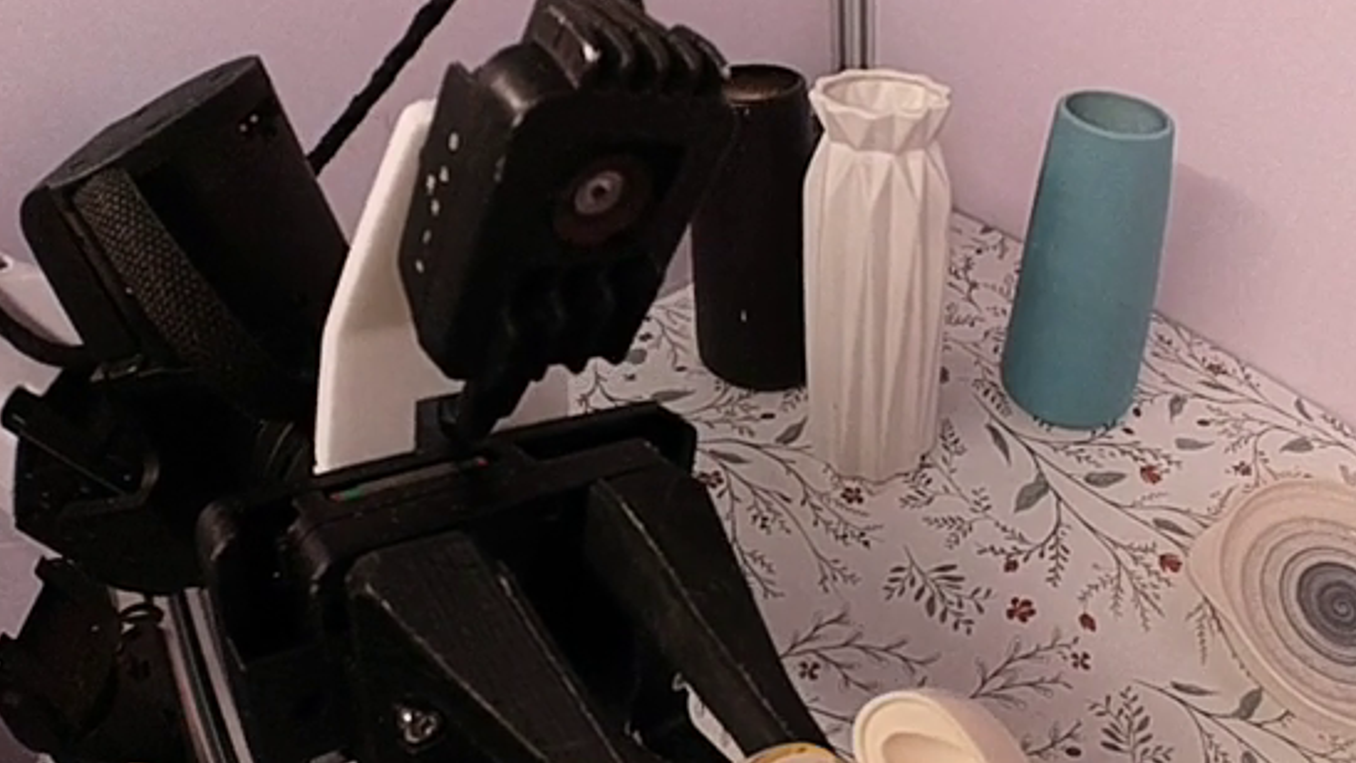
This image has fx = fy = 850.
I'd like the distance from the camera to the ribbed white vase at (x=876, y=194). 38.9 centimetres
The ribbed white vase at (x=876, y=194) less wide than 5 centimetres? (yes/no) no
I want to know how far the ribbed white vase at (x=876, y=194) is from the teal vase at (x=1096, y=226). 14.7 centimetres
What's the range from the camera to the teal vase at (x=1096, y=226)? 43.9 centimetres
